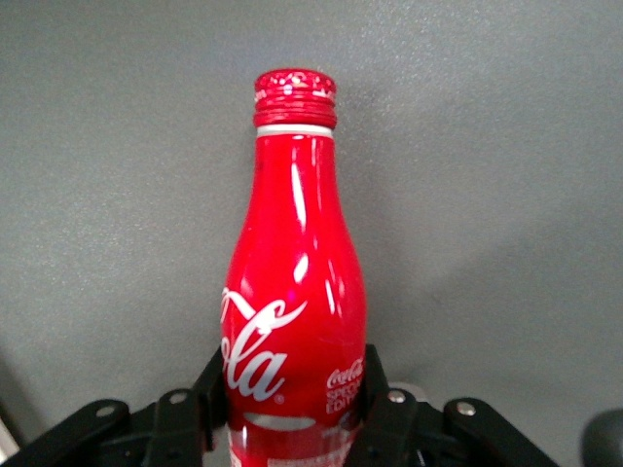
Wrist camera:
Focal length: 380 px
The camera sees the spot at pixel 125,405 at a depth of 10.4 cm.
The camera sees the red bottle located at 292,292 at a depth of 10.9 cm.
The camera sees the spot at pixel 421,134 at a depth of 15.3 cm.
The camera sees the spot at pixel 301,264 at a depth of 11.0 cm.
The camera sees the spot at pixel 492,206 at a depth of 15.5 cm.
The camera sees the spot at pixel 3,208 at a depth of 15.8 cm.
